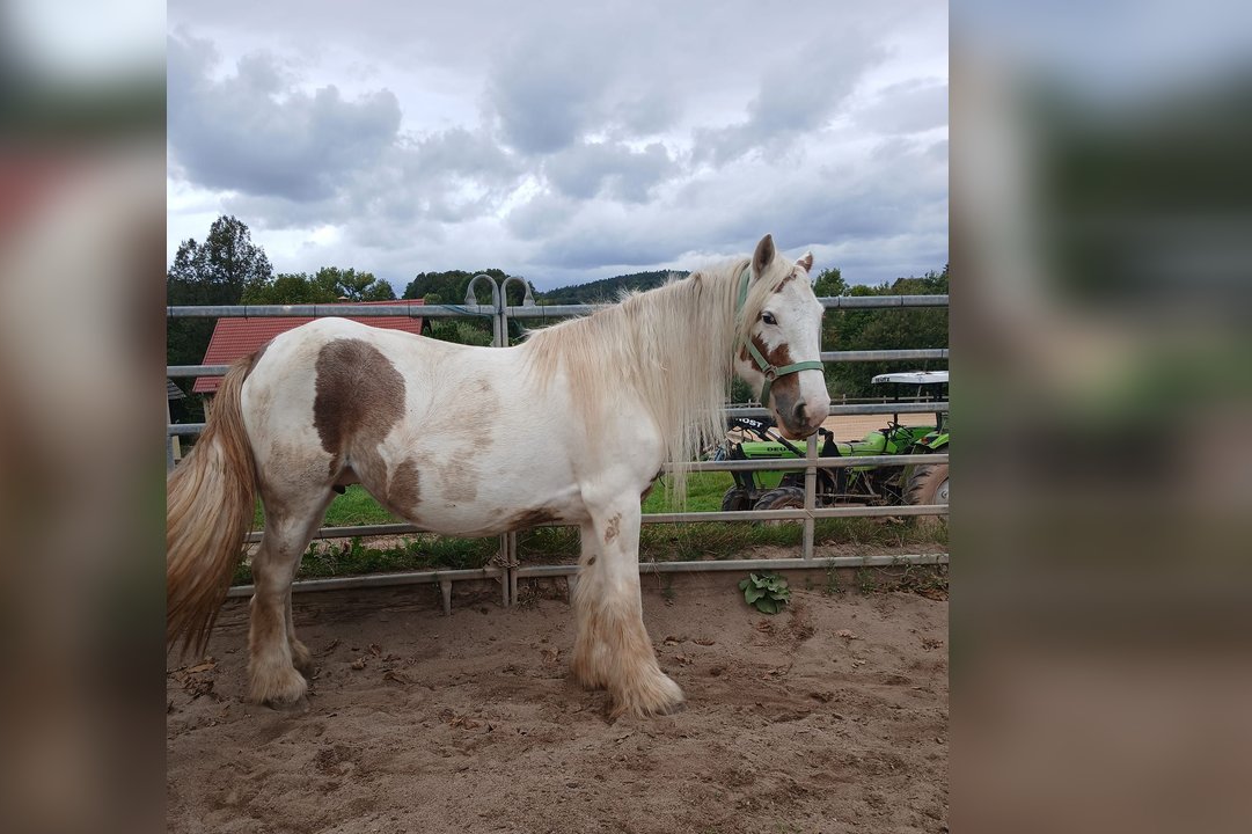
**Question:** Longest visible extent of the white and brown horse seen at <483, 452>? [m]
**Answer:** I'd put the white and brown horse seen at <483, 452> at 2.600m.

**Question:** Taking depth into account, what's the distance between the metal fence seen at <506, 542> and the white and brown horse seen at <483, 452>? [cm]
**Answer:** ~102.0cm

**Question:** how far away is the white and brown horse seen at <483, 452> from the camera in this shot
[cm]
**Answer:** Roughly 353.7cm from the viewpoint.

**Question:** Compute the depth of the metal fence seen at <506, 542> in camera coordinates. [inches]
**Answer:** Its depth is about 176.8in.

